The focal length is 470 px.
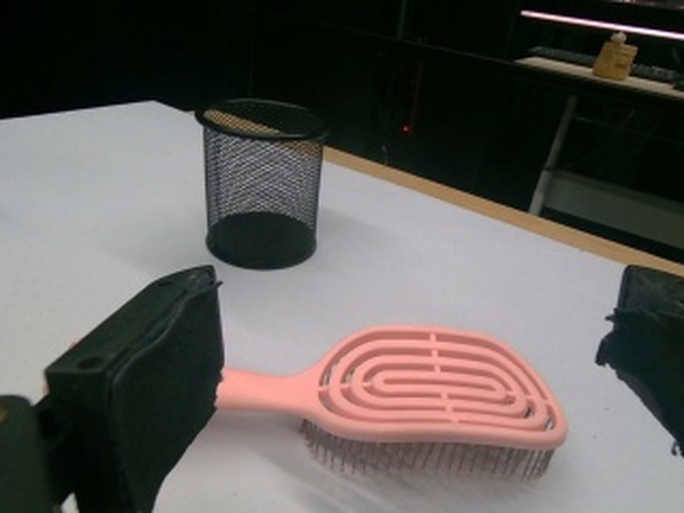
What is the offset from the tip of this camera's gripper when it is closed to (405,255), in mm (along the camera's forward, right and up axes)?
(267, 35, 7)

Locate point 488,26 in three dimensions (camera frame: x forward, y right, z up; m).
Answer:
(1.500, 0.486, 0.762)

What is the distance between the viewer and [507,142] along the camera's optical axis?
1708mm

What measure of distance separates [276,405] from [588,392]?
0.184m

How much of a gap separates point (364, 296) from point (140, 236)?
0.574 ft

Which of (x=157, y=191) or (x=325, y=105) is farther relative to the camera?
(x=325, y=105)

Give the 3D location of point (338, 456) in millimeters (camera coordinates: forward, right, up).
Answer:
(212, -1, -91)

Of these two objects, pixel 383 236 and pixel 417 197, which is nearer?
pixel 383 236

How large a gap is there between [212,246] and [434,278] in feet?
0.546

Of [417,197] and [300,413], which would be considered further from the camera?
[417,197]

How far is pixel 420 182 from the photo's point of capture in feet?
1.907

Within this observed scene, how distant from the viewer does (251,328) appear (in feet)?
0.925

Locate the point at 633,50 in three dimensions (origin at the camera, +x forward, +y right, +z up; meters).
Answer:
(1.066, 0.706, 0.500)

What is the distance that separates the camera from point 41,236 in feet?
1.122

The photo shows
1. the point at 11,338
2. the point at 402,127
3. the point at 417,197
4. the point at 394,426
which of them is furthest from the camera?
the point at 402,127

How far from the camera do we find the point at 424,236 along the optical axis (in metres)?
0.412

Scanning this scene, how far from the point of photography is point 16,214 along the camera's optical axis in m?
0.363

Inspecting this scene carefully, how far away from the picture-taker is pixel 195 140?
564 mm

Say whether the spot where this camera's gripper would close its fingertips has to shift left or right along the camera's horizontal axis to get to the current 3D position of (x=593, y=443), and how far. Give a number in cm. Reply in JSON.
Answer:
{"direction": "right", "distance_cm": 11.3}

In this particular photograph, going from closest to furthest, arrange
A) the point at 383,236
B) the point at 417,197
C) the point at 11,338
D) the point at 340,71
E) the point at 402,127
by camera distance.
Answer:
the point at 11,338
the point at 383,236
the point at 417,197
the point at 340,71
the point at 402,127

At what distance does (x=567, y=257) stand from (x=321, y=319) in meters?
0.247

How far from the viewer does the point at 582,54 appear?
1.421m

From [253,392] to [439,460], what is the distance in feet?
0.301

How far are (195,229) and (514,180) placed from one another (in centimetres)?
158.9

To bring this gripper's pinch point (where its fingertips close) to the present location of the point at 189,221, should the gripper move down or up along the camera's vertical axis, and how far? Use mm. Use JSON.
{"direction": "up", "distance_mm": 35}

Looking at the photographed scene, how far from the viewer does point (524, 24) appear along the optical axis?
4.840 ft

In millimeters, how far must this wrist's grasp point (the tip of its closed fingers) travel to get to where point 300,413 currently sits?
111
